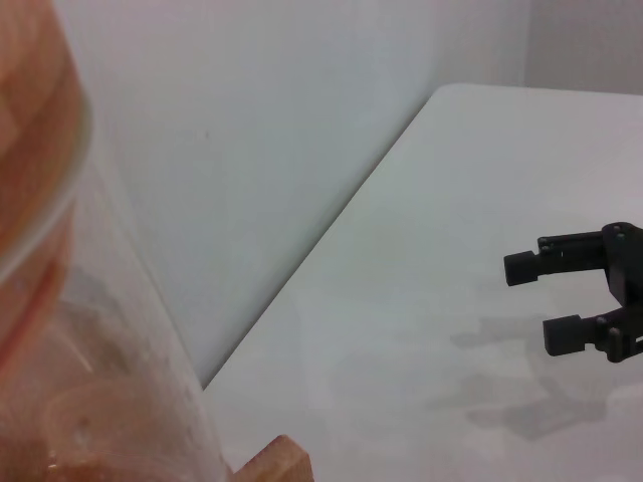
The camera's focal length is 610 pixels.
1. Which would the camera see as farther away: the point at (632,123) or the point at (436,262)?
point at (632,123)
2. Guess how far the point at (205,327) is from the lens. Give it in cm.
44.4
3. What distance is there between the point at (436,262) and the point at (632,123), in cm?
30.6
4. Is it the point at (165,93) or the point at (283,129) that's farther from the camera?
point at (283,129)
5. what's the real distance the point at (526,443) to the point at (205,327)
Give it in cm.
22.7
